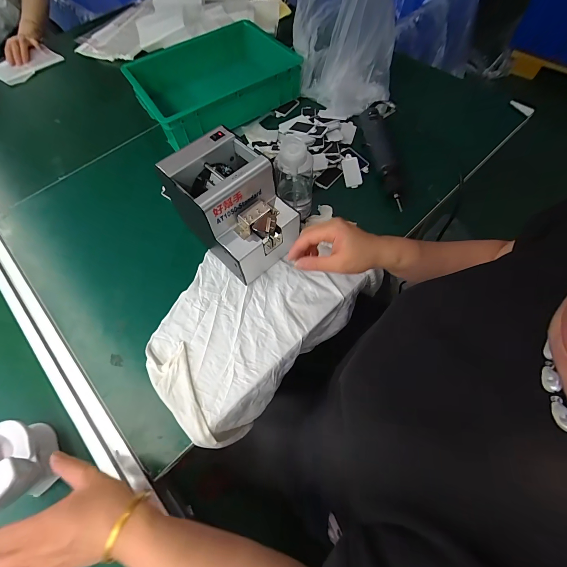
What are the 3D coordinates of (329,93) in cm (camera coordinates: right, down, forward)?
(9.9, -40.6, 63.3)

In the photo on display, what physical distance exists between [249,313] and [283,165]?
0.235 m

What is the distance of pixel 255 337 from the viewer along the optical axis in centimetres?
45.1

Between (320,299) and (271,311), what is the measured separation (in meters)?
0.081

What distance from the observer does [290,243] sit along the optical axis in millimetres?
507

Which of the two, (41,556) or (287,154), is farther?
(287,154)

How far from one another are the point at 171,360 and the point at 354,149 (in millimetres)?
517

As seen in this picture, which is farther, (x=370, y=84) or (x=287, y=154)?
(x=370, y=84)

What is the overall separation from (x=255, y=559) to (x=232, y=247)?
0.362 metres

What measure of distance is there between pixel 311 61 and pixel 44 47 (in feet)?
2.458

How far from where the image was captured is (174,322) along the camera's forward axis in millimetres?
468

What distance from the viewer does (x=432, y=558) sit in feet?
0.499

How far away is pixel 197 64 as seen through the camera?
28.10 inches

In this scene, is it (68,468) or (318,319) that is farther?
(318,319)

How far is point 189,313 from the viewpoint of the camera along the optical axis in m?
0.474

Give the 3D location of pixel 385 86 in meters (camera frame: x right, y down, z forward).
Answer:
(0.229, -0.443, 0.666)

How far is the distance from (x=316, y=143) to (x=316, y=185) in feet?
0.281

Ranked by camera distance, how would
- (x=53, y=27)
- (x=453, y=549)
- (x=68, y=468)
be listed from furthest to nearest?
(x=53, y=27) → (x=68, y=468) → (x=453, y=549)

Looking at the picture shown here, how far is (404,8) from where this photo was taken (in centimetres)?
116.9

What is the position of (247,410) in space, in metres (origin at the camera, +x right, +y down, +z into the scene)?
(-0.055, 0.197, 0.459)

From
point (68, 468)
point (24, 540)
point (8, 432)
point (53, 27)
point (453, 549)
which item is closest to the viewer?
point (453, 549)

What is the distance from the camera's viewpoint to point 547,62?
5.591 ft

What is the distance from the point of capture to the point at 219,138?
44.1 cm
